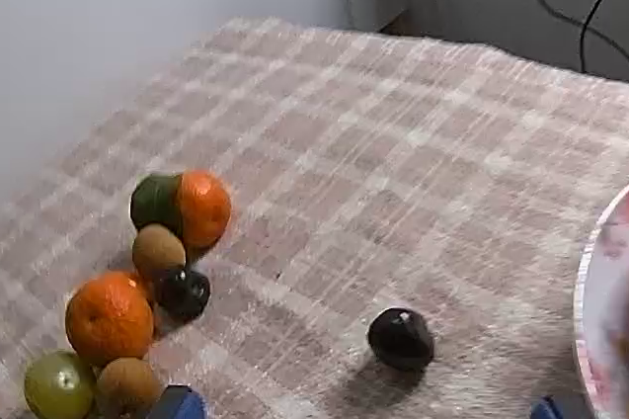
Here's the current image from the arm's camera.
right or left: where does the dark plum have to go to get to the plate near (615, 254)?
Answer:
right
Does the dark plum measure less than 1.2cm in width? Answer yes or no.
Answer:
no
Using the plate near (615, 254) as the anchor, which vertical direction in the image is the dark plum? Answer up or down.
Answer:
down
